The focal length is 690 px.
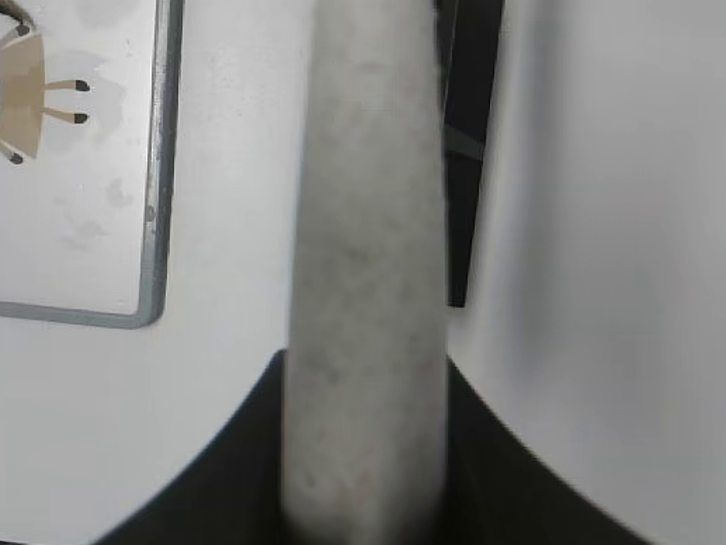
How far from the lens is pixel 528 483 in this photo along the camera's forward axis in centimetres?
7.8

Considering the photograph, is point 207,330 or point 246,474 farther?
point 207,330

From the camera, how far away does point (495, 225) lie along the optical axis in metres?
0.35

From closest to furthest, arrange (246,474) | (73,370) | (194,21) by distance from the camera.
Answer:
(246,474) → (194,21) → (73,370)

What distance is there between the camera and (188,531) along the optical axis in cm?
7.0

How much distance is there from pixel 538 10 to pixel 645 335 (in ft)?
0.57

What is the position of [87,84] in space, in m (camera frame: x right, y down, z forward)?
(-0.136, -0.093, 0.343)

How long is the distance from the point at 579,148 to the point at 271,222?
161 mm

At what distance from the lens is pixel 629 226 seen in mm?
350

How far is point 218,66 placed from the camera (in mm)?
346

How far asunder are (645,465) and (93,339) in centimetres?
30.0

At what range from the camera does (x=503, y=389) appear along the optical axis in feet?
1.20

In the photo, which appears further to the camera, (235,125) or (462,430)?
(235,125)

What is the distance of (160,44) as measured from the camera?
33.8cm

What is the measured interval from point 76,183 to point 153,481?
164 mm

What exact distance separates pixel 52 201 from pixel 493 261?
0.23 m

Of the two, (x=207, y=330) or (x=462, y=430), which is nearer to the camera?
(x=462, y=430)

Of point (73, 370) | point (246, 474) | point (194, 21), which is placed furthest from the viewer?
point (73, 370)

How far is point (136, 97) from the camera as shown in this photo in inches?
13.49

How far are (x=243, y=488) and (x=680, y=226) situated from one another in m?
0.33

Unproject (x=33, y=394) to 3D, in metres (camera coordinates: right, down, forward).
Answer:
(-0.177, 0.065, 0.374)

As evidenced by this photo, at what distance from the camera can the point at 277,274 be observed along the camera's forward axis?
36.0cm

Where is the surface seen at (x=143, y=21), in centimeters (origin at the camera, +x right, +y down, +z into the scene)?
(-10.7, -12.2, 33.7)
